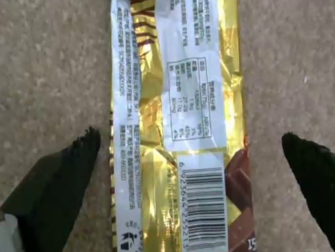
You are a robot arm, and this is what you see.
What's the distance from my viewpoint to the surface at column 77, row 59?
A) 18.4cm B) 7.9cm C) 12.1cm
C
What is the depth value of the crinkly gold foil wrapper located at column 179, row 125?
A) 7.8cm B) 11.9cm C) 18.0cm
B
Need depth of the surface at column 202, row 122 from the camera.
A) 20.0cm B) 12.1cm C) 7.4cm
B
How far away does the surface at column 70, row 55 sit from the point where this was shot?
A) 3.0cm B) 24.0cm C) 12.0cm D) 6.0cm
C
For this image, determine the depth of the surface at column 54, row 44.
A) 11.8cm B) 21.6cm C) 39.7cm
A
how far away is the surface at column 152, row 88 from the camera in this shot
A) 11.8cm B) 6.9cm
A
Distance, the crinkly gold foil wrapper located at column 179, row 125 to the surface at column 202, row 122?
1.3cm
